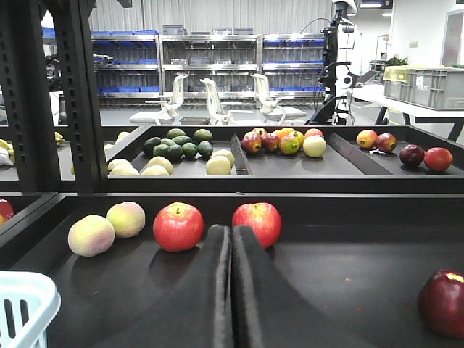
- To put the basket at 30,296 at the round dark-red apple, which way in the frame must it move? Answer with up or down.
- up
- With respect to the basket at 30,296, is the round dark-red apple on the right or the left as seen in the photo?
- right
- Is the round dark-red apple narrow enough to fit between gripper fingers that open to 14 cm? Answer yes or no.
- yes
- Using the basket at 30,296 as the baseline, is the round dark-red apple closer to the camera or farther from it?
- farther
